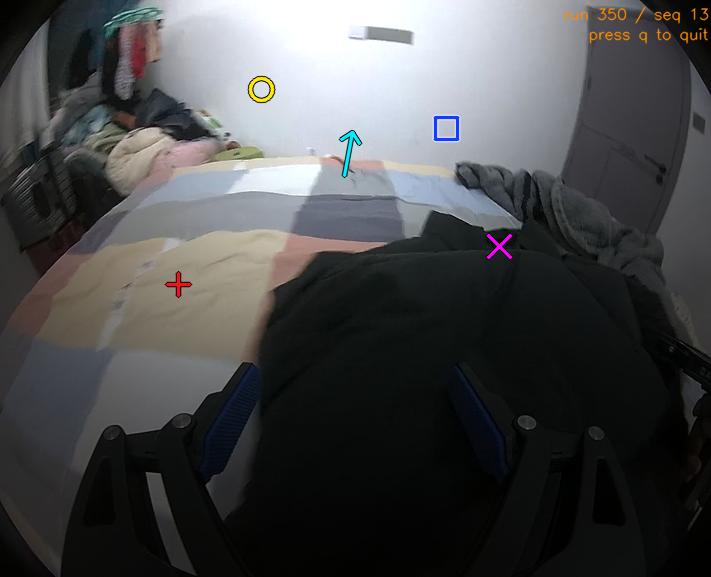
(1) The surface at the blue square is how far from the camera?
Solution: 130.5 centimeters.
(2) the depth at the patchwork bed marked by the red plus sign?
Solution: 30.3 centimeters.
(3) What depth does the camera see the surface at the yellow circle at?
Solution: 114.5 centimeters.
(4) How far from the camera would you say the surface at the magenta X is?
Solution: 32.3 centimeters.
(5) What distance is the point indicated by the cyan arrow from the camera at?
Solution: 135.6 centimeters.
